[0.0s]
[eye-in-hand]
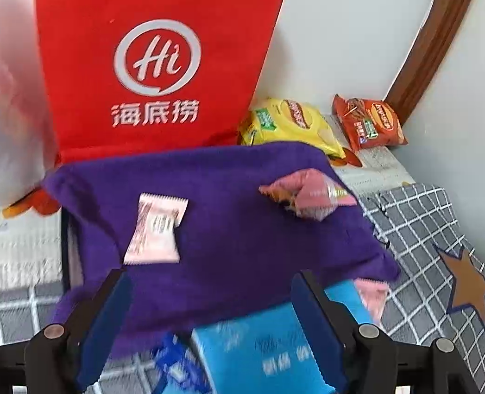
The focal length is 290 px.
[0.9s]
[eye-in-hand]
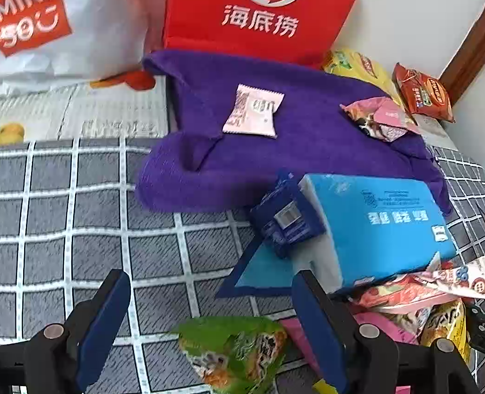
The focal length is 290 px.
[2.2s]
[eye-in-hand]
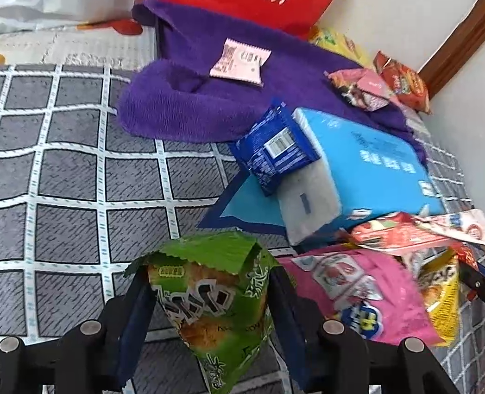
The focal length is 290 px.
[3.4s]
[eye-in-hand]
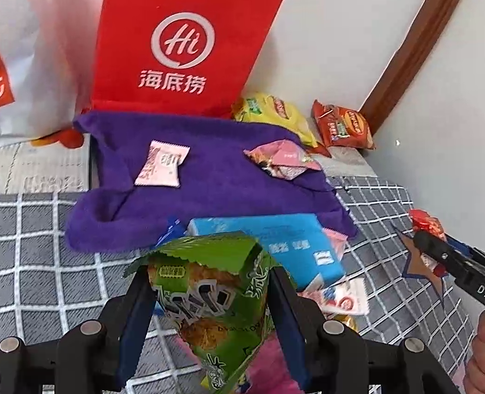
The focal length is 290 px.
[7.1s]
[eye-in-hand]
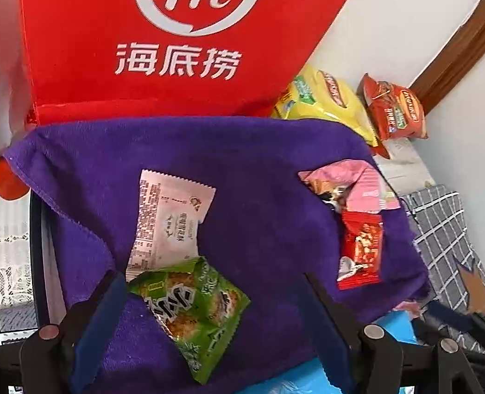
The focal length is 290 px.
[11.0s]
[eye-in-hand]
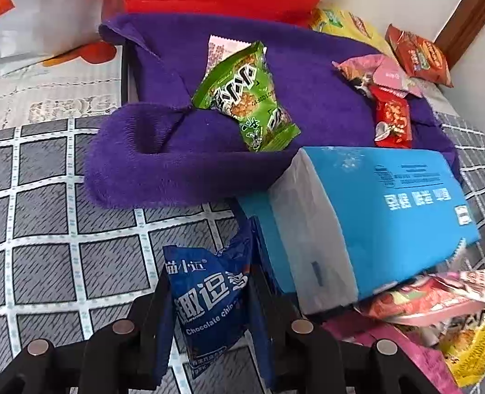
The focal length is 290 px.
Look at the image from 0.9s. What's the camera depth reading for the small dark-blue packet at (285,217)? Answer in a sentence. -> That's 20 cm.
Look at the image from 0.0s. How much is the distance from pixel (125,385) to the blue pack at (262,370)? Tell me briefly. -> Close to 12 cm.
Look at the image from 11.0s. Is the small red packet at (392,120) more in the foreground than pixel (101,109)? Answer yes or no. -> no
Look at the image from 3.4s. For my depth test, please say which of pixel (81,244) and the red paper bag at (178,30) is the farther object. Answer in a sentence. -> The red paper bag at (178,30) lies farther out.
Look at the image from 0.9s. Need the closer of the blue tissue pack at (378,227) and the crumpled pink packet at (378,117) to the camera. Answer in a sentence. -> It looks like the blue tissue pack is nearer.
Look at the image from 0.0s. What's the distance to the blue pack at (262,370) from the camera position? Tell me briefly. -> 17 cm from the camera.
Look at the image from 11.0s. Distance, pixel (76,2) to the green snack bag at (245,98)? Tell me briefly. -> Best guess: 20 cm.
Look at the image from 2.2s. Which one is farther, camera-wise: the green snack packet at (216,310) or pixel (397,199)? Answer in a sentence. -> Pixel (397,199) is deeper.
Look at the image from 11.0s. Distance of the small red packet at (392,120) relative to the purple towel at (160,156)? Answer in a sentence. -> I get 24 cm.
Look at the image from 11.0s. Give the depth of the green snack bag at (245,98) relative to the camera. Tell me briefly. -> Around 19 cm.
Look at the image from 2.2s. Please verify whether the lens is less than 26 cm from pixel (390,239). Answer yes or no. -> yes
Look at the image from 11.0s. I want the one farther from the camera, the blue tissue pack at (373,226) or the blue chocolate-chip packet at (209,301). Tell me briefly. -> the blue tissue pack
